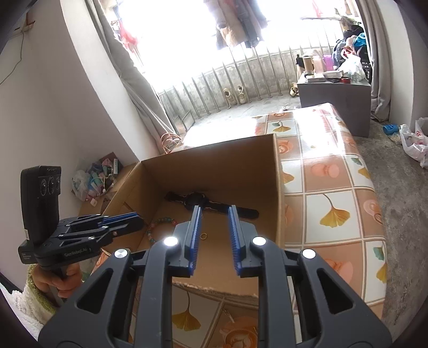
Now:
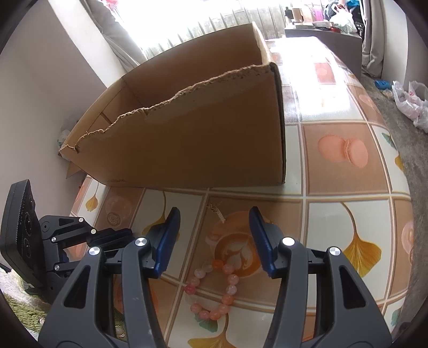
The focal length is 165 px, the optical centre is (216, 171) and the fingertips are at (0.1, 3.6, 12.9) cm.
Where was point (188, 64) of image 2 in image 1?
[209, 165]
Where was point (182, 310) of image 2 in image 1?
out of view
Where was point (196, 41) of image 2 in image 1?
[217, 146]
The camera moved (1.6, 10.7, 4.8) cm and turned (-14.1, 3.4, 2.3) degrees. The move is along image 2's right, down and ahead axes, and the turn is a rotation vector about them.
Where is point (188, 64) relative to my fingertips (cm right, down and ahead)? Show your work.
Same point in image 1: (209, 165)
Lens distortion: too large to triangulate
Depth ≈ 24.7 cm
Right of the camera ≈ -4.9 cm
Down from the camera ≈ -19.1 cm
Offset = (right, down, depth) - fingertips = (-4.9, -19.1, 24.7) - (0.1, 3.6, 12.9) = (-5.0, -22.7, 11.8) cm
Between the fingers? no
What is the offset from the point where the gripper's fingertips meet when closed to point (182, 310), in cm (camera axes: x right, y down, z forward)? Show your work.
Same point in image 1: out of view, so can't triangulate
Depth ≈ 11.3 cm
Right of the camera ≈ -3.2 cm
Down from the camera ≈ 13.2 cm
Offset = (right, down, depth) - fingertips = (-3.2, 13.2, 11.3) - (0.1, 3.6, 12.9) = (-3.3, 9.6, -1.6) cm
Between the fingers? no
